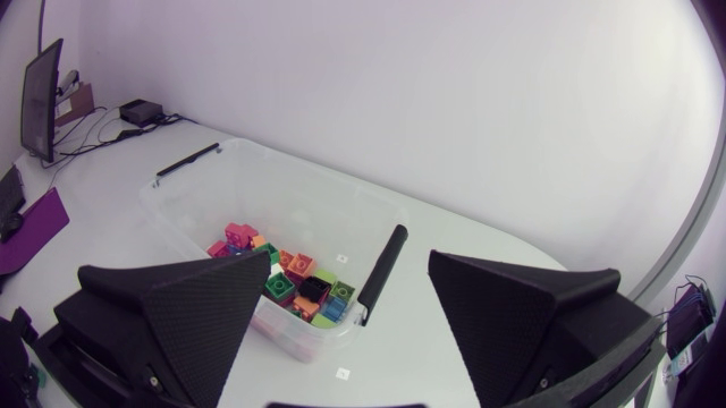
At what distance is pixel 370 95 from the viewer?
0.564 m

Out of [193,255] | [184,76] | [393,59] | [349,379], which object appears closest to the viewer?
[193,255]

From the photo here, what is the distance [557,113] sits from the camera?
1.374 feet

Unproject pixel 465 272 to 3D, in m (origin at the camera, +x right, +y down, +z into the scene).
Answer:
(0.036, 0.026, 0.073)

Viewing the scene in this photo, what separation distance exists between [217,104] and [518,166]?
880mm

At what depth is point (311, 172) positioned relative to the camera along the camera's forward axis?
32.8cm

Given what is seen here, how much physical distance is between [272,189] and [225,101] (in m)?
0.524

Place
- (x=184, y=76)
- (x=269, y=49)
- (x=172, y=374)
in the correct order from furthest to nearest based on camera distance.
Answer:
(x=184, y=76) → (x=269, y=49) → (x=172, y=374)

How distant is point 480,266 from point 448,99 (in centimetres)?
52.1

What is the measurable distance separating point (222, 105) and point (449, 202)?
2.394 ft

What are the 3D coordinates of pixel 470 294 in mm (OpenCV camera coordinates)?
(36, 32, 70)

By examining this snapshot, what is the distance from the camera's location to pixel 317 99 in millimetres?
611

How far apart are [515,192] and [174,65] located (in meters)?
1.168

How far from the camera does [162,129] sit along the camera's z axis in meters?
0.713

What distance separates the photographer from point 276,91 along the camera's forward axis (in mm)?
634

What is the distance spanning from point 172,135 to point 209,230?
0.553 metres

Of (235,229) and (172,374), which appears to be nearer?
(172,374)

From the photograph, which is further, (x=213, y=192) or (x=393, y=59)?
(x=393, y=59)

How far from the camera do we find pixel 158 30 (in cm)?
63.8

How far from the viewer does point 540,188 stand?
0.516m

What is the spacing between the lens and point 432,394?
0.257m

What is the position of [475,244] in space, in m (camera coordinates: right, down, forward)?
(0.281, 0.121, 0.533)

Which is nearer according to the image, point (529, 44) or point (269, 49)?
point (529, 44)
